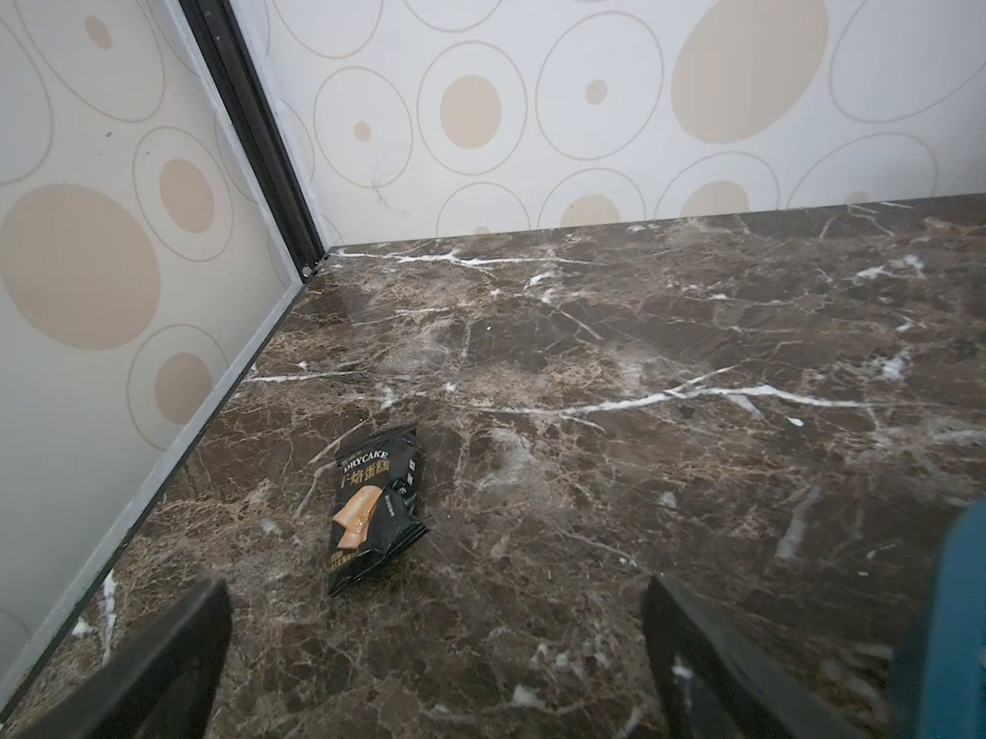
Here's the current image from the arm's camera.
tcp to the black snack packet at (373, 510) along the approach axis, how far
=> 8.8cm in the pointing direction.
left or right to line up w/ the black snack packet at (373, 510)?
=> My answer: left.
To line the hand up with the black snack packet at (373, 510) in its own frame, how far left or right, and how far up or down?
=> Shift 3.0cm to the left and 6.1cm down.
